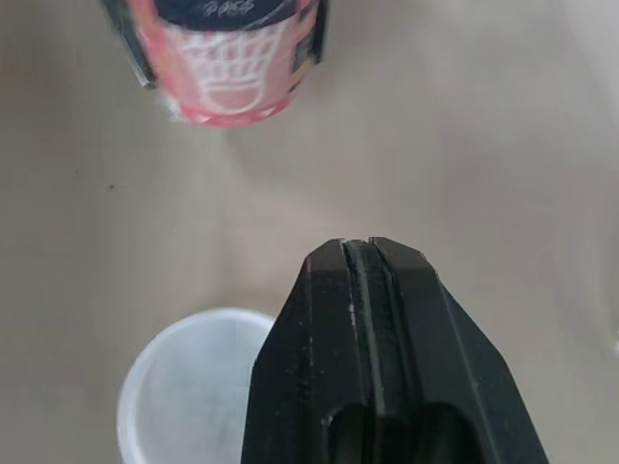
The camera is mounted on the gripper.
Operator: How far is the surface at [200, 422] from the surface at [412, 352]?
(A) 43 millimetres (B) 130 millimetres (C) 90 millimetres (D) 63 millimetres
Robot: (B)
Operator: What's the z-distance of the surface at [569, 159] from the camera?
(A) 43 millimetres (B) 73 millimetres (C) 124 millimetres (D) 211 millimetres
Robot: (D)
Operator: From where the camera stands, is the surface at [412, 352] or the surface at [618, 140] closer?
(A) the surface at [618, 140] (B) the surface at [412, 352]
Robot: (B)
Operator: What is the true 3D distance from the surface at [199, 33] to the surface at [574, 34]?
(A) 204 millimetres (B) 100 millimetres
Robot: (A)
